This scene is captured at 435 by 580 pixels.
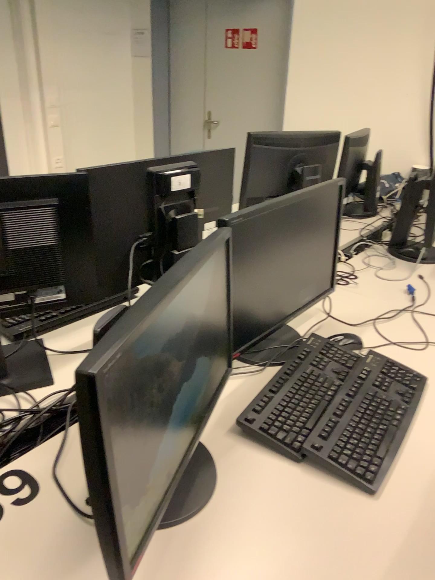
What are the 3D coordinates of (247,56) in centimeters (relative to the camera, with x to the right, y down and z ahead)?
(24, -178, 377)

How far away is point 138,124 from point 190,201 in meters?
3.36

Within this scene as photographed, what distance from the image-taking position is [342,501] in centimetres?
91

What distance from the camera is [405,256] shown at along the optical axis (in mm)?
2098

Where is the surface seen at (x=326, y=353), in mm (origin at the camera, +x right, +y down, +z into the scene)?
(300, 191, 1319)

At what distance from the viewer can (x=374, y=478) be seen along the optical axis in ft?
3.12

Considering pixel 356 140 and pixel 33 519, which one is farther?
pixel 356 140

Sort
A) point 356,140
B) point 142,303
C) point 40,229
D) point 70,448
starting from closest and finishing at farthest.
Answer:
1. point 142,303
2. point 70,448
3. point 40,229
4. point 356,140

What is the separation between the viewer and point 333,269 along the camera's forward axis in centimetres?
158

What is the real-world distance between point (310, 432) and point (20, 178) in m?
0.88

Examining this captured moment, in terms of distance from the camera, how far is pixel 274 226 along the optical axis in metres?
1.20

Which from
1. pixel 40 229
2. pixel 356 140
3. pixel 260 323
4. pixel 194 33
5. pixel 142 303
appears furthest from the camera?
pixel 194 33

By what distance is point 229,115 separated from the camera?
159 inches

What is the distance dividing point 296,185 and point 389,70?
1240 millimetres

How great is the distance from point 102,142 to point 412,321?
3524 mm

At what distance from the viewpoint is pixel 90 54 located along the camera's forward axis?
157 inches

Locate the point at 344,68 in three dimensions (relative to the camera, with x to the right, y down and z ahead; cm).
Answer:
(83, -140, 313)

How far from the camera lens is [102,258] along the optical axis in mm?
1335

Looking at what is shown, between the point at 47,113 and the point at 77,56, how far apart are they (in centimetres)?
54

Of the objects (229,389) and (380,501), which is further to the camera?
(229,389)

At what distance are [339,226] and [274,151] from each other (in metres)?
0.62

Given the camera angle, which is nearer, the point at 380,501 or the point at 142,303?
the point at 142,303

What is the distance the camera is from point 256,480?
953mm
